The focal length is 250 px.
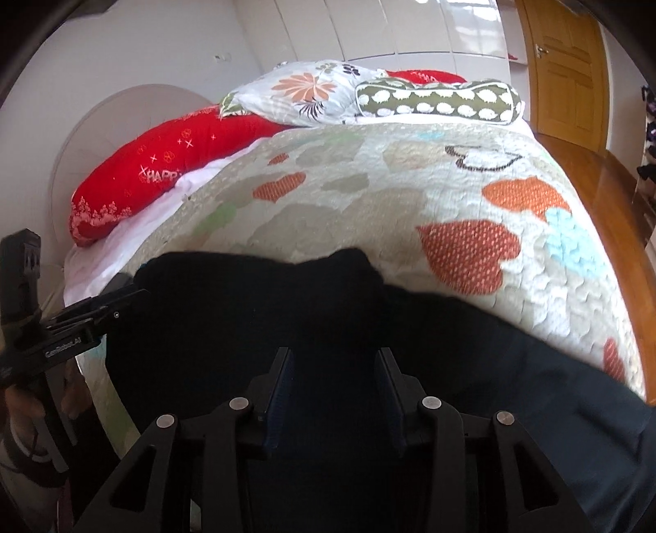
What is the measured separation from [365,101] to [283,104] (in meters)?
0.225

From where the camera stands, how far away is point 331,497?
100mm

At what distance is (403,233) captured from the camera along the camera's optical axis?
221mm

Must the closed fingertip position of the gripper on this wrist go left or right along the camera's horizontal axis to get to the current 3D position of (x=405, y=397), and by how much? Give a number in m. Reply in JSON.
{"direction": "right", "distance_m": 0.025}

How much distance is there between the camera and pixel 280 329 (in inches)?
6.64

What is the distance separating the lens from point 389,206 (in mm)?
254

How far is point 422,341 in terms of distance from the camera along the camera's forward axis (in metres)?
0.137

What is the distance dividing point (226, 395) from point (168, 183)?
0.804 meters

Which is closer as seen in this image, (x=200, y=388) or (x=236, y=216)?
(x=200, y=388)

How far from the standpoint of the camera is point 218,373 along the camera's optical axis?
162mm

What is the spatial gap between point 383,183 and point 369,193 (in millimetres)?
28

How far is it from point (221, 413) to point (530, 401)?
15.9 cm

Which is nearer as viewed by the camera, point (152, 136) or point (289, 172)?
point (289, 172)

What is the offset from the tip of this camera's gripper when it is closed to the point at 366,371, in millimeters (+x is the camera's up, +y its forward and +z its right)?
(-8, 7, 20)

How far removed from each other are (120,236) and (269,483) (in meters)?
0.832

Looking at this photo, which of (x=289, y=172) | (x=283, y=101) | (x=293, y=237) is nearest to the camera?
(x=293, y=237)

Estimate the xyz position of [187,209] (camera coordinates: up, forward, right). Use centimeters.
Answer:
(17.4, 45.5, -30.0)

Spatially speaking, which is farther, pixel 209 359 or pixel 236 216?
pixel 236 216

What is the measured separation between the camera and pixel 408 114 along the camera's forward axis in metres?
0.474

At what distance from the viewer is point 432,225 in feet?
0.706

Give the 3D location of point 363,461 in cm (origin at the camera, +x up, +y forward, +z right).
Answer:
(-8.9, 11.0, 1.8)

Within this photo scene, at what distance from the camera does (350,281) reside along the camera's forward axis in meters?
0.168

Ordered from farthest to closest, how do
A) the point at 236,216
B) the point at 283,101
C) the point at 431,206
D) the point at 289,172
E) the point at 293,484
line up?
the point at 283,101
the point at 289,172
the point at 236,216
the point at 431,206
the point at 293,484

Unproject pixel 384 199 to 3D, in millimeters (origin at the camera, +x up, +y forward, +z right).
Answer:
(102, 264, 62)

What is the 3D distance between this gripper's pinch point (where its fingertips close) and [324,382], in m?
0.018

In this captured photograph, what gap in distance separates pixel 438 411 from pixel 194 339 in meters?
0.183

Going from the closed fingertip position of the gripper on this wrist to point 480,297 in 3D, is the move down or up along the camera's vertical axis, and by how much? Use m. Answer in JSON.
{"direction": "up", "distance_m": 0.032}
